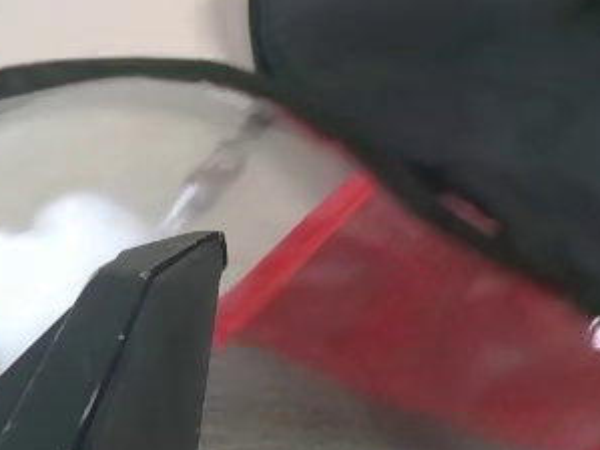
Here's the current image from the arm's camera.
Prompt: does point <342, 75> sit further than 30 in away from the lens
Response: No

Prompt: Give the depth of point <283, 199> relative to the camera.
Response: 10 in

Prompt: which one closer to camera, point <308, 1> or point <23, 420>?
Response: Point <23, 420>

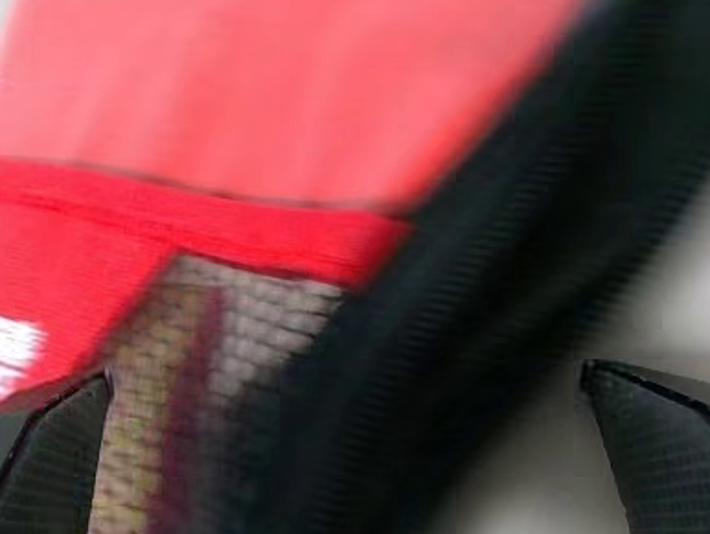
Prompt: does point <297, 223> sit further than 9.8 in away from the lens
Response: No

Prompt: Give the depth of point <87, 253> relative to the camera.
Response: 5 in

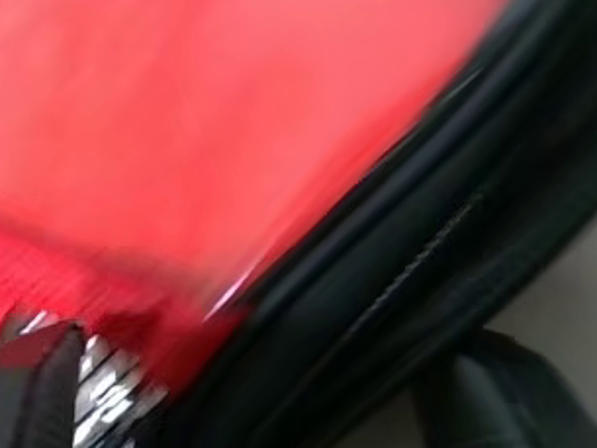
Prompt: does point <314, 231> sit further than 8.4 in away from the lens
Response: No

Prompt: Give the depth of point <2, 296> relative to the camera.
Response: 4 in

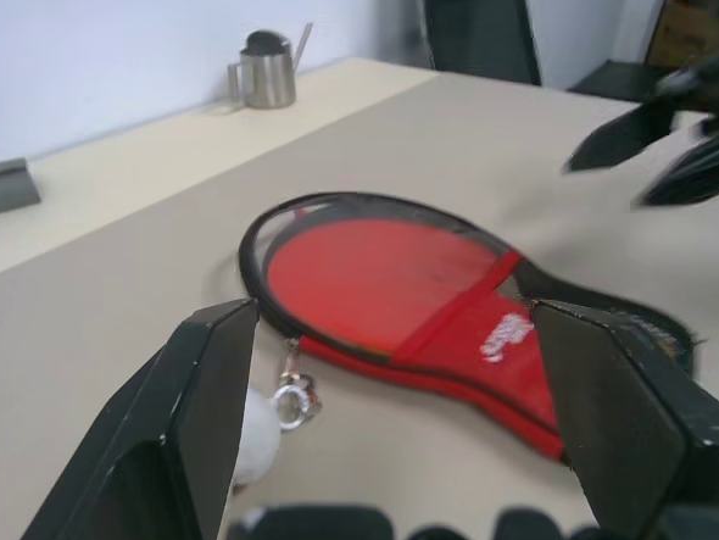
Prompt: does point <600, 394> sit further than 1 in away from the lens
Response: Yes

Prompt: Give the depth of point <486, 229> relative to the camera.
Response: 15 in

